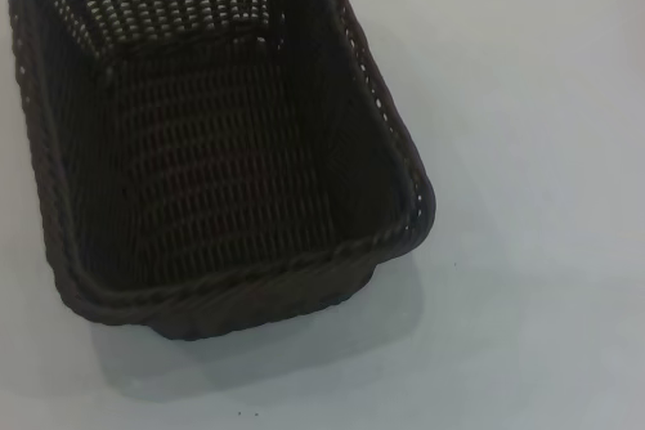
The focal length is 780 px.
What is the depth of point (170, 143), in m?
0.532
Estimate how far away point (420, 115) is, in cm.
56.5
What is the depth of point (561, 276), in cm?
50.0
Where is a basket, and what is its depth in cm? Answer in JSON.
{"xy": [229, 170], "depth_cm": 52.4}
